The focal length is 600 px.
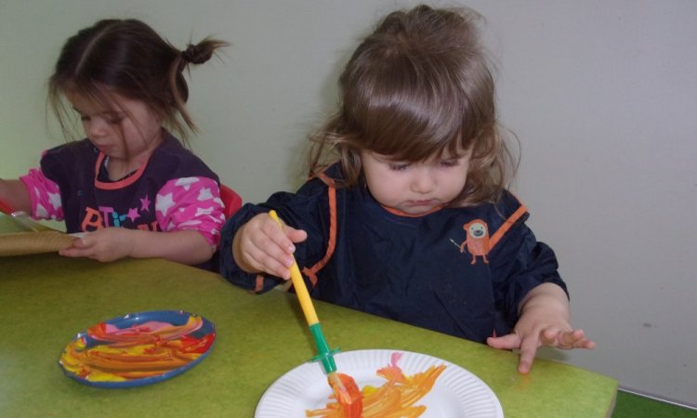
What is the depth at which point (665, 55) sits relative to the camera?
133 cm

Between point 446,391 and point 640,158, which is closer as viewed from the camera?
point 446,391

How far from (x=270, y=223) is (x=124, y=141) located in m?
0.63

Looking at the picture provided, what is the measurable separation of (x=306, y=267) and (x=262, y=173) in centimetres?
108

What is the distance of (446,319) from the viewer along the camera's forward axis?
0.95 metres

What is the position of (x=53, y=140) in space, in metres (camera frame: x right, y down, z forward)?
(-1.20, -0.28, 2.44)

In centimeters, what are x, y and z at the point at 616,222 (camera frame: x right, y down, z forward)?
(67, 3, 149)

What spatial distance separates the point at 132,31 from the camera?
48.4 inches

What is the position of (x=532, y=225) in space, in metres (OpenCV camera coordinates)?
(0.49, 0.04, 1.60)

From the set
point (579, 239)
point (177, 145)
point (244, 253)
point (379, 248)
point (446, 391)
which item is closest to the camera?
point (446, 391)

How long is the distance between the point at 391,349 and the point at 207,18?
5.27 feet

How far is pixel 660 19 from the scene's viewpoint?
1.31 meters

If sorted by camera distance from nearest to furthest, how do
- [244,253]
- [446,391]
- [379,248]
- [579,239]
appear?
[446,391]
[244,253]
[379,248]
[579,239]

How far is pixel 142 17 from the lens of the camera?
2080 mm

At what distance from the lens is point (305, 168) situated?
1853 mm

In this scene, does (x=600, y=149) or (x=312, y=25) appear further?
(x=312, y=25)

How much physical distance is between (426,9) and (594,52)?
66 cm

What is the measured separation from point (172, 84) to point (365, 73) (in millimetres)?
586

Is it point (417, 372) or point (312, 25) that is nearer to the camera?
point (417, 372)

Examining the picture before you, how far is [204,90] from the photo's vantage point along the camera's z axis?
6.75 feet

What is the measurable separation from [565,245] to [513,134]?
331mm

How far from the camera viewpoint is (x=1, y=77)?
2445 mm

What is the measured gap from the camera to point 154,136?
1.29 metres
